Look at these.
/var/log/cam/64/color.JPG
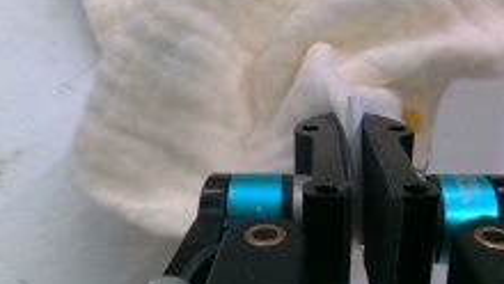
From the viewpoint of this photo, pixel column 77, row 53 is 0.213 m away.
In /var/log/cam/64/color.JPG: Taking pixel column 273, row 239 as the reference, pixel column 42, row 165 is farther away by 0.110 m.
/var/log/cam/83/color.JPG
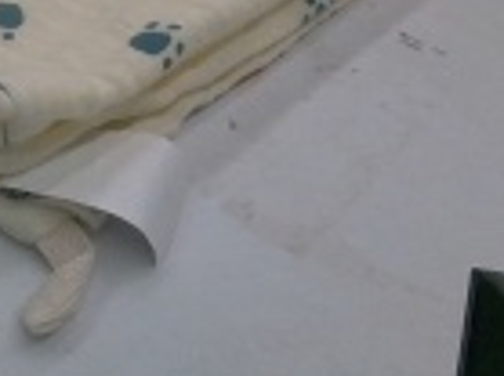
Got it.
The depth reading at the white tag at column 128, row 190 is 0.182 m.
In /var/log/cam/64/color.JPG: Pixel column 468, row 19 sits 0.145 m from the camera.
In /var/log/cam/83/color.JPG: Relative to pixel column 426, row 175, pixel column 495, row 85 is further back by 0.035 m.
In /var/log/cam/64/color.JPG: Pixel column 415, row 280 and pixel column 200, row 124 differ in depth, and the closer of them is pixel column 415, row 280.
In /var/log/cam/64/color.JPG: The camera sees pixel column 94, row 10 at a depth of 0.217 m.
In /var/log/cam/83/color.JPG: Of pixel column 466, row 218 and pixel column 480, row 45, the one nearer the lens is pixel column 466, row 218.
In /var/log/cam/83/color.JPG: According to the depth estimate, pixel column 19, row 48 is 0.203 m from the camera.
